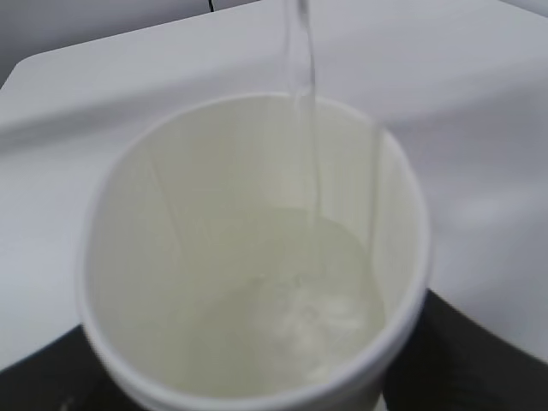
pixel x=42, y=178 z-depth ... 36cm
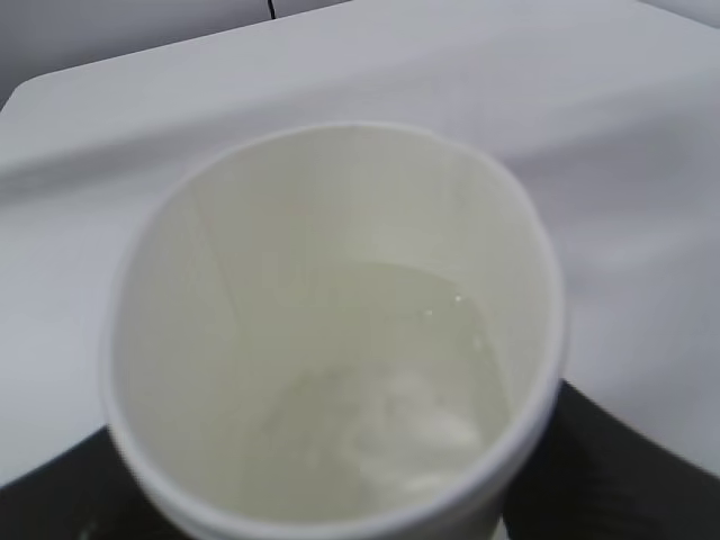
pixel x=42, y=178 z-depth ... 44cm
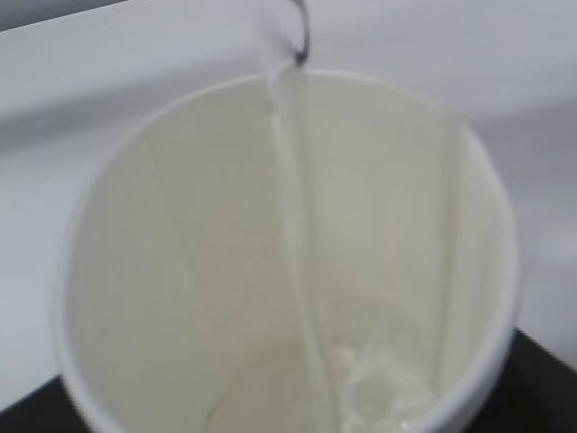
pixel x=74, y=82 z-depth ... 51cm
